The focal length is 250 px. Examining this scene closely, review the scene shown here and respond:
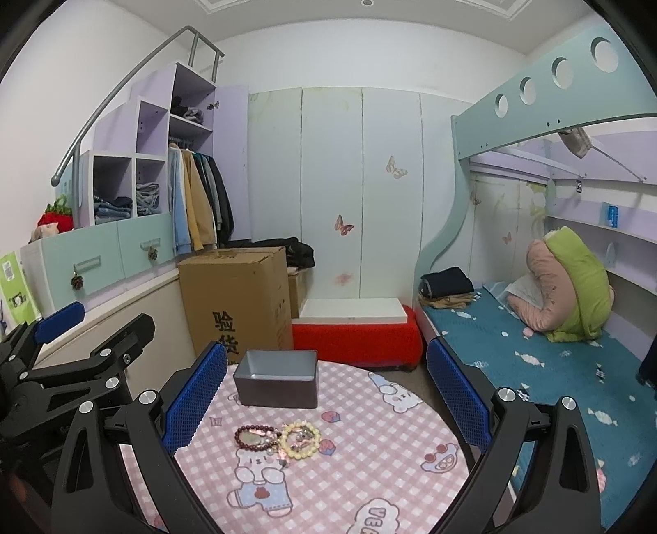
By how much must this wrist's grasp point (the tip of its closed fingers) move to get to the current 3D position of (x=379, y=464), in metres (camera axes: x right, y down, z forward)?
(0.078, 0.237, 0.153)

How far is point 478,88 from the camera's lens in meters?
1.258

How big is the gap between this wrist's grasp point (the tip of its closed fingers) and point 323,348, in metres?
1.418

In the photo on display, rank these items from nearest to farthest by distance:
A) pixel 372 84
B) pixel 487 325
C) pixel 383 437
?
pixel 383 437
pixel 487 325
pixel 372 84

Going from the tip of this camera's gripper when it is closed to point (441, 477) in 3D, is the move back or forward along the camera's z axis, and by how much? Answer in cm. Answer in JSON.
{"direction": "forward", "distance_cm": 10.9}

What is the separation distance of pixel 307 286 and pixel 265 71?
164.9cm

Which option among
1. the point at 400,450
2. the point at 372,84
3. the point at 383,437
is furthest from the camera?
the point at 372,84

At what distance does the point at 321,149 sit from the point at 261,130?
0.447 metres

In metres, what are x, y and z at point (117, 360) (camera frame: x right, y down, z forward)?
(-0.105, 0.044, 0.092)

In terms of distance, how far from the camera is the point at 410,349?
4.747 feet

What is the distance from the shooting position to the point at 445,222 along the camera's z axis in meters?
1.566

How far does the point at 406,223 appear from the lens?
1.606 meters

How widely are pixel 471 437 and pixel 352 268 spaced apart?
65.98 inches

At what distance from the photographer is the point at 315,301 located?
176.2 centimetres

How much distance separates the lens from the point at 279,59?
1348 mm

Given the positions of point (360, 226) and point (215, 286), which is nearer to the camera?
point (215, 286)

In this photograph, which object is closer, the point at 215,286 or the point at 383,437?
the point at 383,437

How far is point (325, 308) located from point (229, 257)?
29.34 inches

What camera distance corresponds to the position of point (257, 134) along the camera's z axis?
5.001 feet

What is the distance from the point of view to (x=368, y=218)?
5.337ft

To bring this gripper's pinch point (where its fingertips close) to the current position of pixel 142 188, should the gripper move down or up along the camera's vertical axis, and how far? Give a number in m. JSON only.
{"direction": "up", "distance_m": 0.449}

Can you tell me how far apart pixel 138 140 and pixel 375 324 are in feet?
5.830

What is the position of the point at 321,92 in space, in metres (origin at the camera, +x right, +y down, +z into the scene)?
(-0.016, -1.229, 1.412)

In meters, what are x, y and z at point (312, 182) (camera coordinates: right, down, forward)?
(-0.075, -0.593, 1.594)

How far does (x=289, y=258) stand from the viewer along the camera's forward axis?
145.6cm

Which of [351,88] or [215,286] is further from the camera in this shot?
[351,88]

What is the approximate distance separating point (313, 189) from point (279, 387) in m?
1.419
